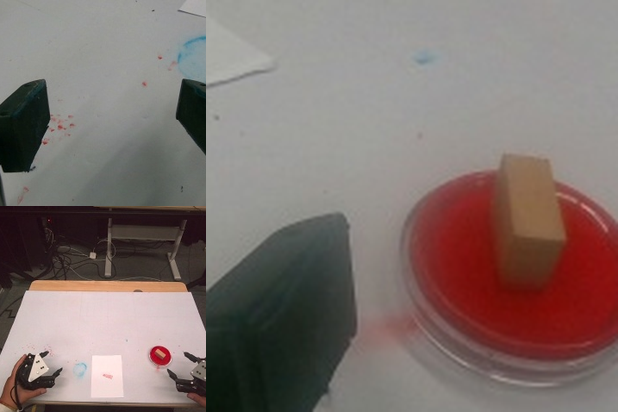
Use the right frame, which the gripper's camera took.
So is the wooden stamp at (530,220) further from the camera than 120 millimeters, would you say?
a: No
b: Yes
b
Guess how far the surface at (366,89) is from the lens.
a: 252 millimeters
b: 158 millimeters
a
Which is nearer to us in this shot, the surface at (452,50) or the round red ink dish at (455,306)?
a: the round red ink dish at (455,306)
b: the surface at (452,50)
a
